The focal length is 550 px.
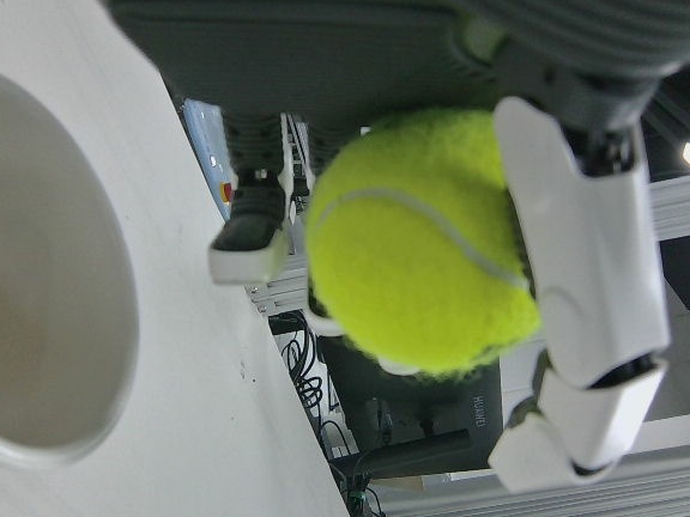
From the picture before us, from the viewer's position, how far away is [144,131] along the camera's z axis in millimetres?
436

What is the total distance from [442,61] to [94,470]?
0.285m

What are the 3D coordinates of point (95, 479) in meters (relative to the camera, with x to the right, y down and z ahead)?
(-0.131, 0.116, 0.287)

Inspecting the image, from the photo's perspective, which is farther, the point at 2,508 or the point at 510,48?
the point at 2,508

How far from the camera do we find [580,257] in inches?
3.13

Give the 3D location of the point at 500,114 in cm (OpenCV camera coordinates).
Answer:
(2.3, -2.1, 8.2)

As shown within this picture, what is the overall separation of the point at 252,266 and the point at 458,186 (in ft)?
0.228

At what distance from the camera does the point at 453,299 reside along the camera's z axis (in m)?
0.098

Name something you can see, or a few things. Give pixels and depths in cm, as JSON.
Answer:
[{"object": "ball", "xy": [427, 255], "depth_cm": 9.8}]

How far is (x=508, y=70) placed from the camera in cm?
7.8

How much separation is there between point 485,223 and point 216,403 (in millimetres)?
427

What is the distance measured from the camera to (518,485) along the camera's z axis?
122 millimetres

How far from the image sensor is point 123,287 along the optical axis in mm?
202

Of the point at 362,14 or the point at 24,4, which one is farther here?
the point at 24,4

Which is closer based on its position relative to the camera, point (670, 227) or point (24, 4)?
point (24, 4)

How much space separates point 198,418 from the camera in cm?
43.4

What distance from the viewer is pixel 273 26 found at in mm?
83

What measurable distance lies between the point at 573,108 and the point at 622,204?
0.60 inches
